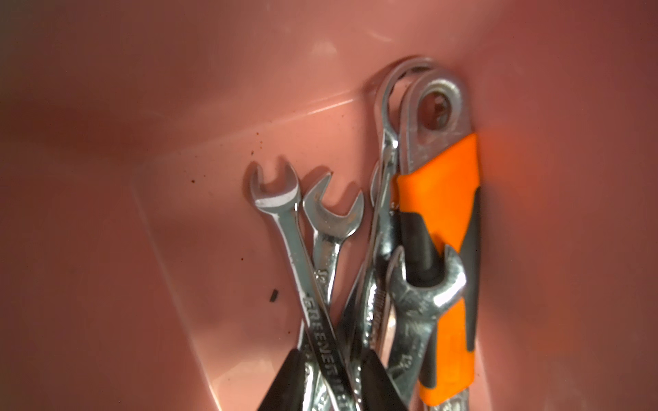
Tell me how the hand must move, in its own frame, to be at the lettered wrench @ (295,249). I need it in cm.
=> Move the gripper 1.4 cm to the left, 3.3 cm up and 1.9 cm forward.
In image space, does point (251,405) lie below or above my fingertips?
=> In the frame, point (251,405) is below the fingertips.
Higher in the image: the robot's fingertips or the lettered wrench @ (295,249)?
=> The lettered wrench @ (295,249) is higher in the image.
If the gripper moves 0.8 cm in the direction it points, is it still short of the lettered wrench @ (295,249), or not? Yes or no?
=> yes
